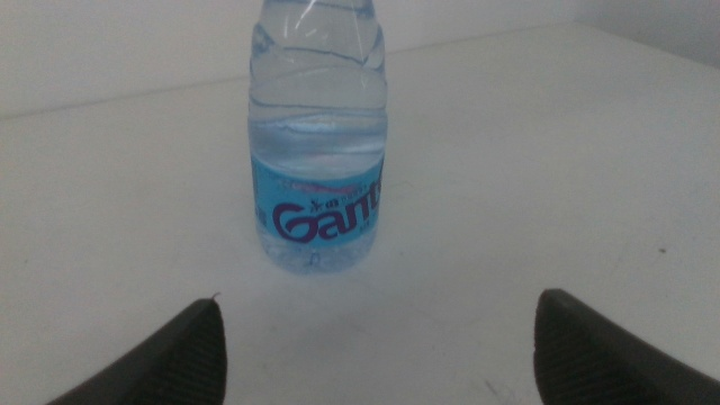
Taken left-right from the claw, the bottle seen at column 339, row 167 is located 0.5 inches left.
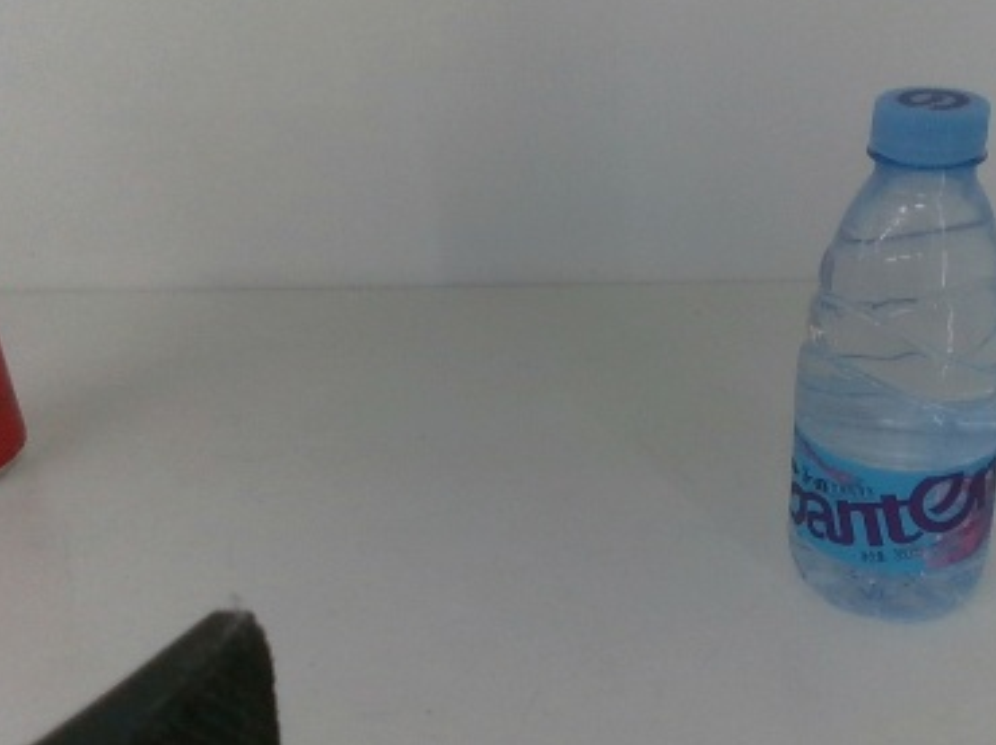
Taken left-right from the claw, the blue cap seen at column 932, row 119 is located 3.5 inches right.
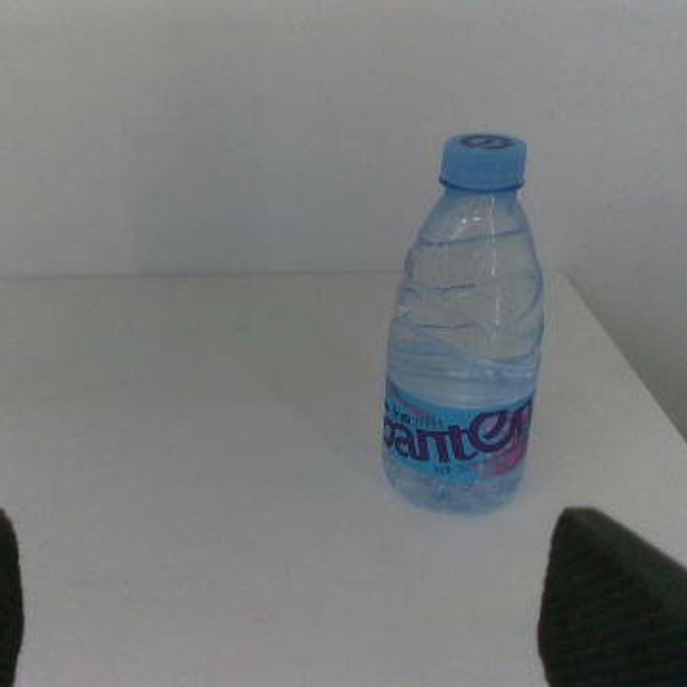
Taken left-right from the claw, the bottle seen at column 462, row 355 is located 3.5 inches right.
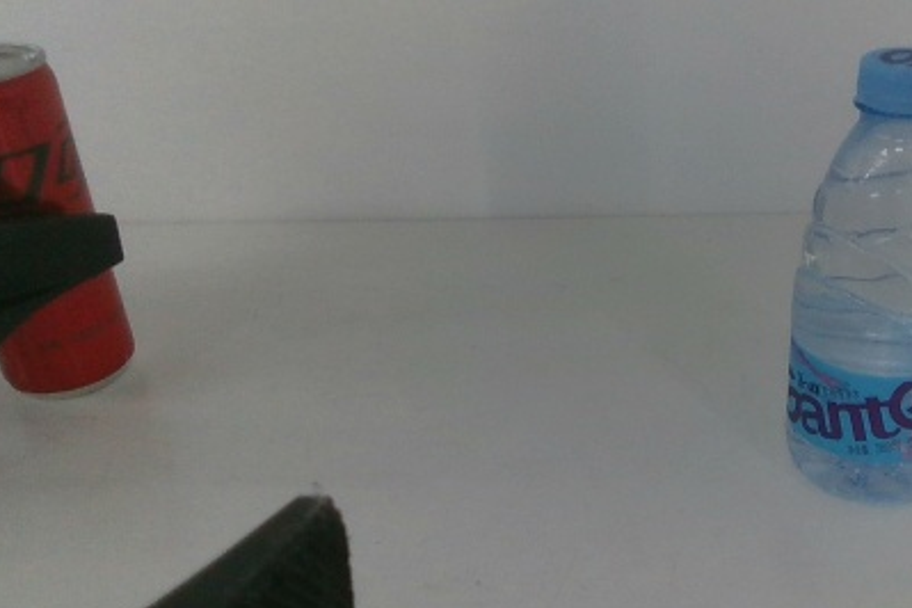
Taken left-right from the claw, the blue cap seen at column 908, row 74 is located 3.5 inches right.
